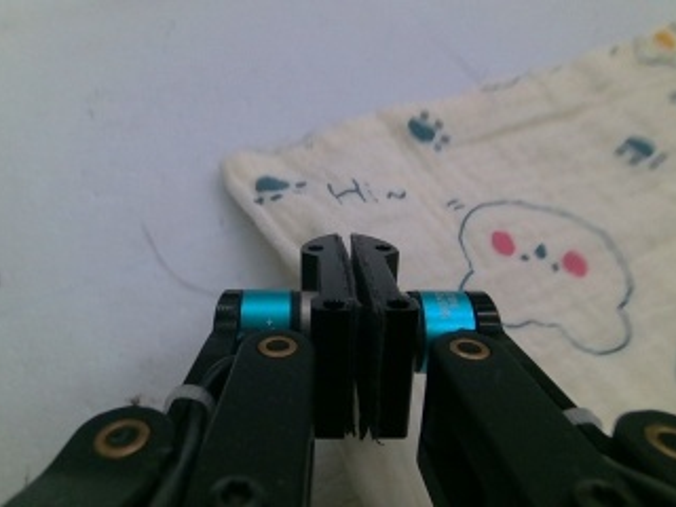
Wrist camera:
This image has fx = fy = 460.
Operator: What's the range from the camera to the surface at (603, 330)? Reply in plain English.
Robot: 13.6 centimetres, roughly.
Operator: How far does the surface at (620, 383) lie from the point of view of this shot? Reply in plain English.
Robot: It's 12.8 centimetres away.
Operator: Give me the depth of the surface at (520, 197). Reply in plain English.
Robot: 16.1 centimetres from the camera.
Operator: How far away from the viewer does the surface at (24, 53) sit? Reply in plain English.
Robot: 17.5 centimetres or so.
